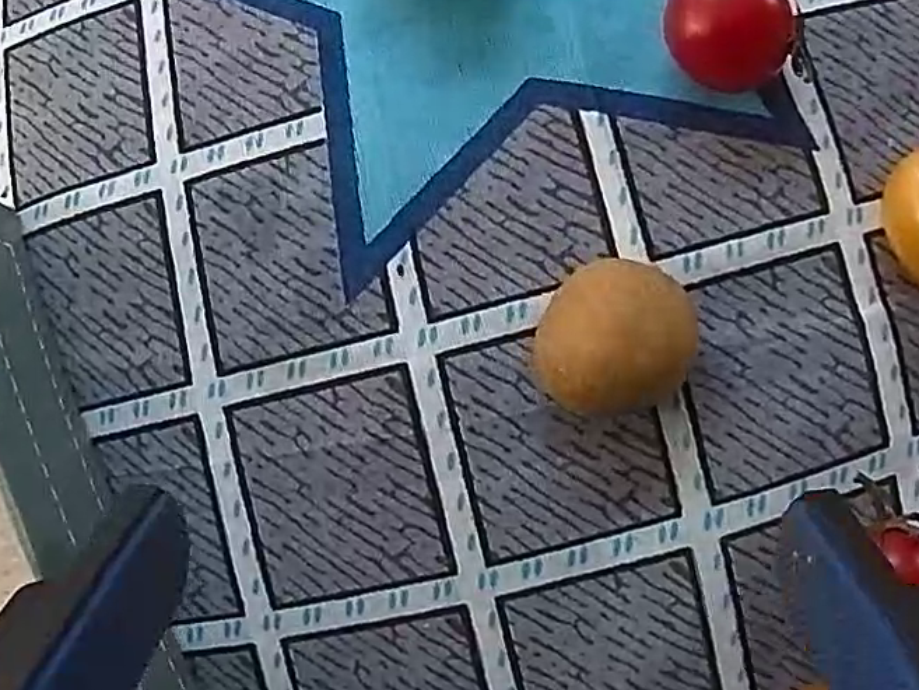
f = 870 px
Prompt: Work out the camera-relative left/right, up/down and forward/back move that takes the red cherry tomato seen at (x=729, y=17) to the spot where the brown round fruit seen at (x=611, y=346) is. In mm, please. Roughly is fine.
Response: 22 mm to the left / 53 mm down / 7 mm back.

Prompt: Please state how far the brown round fruit seen at (x=611, y=346) has to travel left/right, up/down and forward/back, in directions relative to the camera, to get to the blue star seen at (x=434, y=67). In mm, please. Roughly is fine.
Response: 28 mm to the left / 48 mm up / 29 mm forward.

Prompt: is the brown round fruit seen at (x=611, y=346) more than 40 mm across
Reply YES or NO.
Response: NO.

